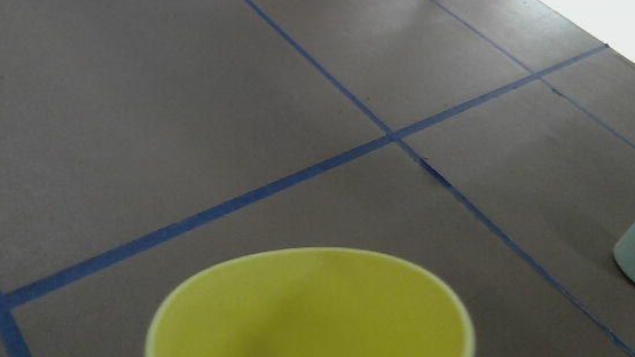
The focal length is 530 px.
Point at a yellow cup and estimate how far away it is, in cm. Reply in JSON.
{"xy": [307, 317], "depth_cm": 15.9}
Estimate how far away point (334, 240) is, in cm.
41.5
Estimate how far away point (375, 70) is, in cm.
65.3
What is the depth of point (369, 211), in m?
0.456
